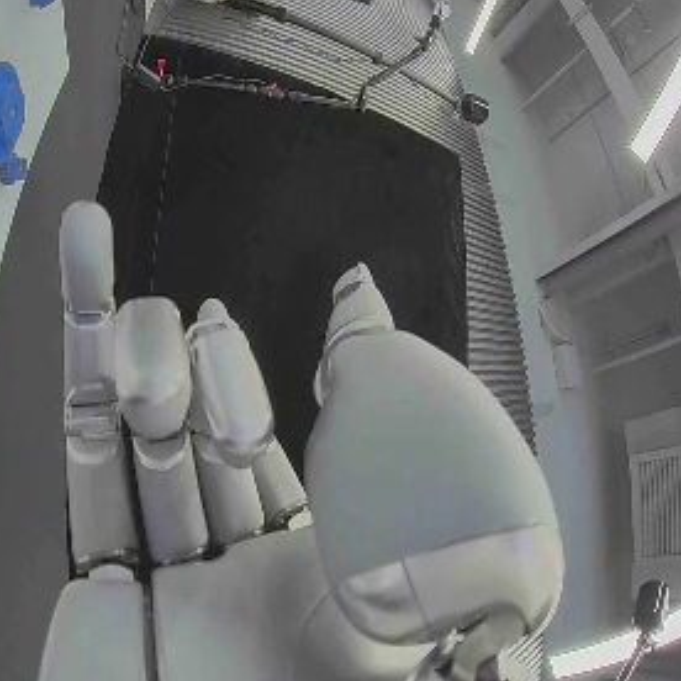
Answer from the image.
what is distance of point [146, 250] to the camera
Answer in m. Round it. 0.77 m or so.
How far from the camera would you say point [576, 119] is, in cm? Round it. About 228 cm from the camera.
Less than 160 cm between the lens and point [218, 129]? Yes.
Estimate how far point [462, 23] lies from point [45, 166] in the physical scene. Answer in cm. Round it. Around 340 cm, point to point.
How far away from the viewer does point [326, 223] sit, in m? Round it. Around 1.07 m.
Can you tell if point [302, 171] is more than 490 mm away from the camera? Yes.
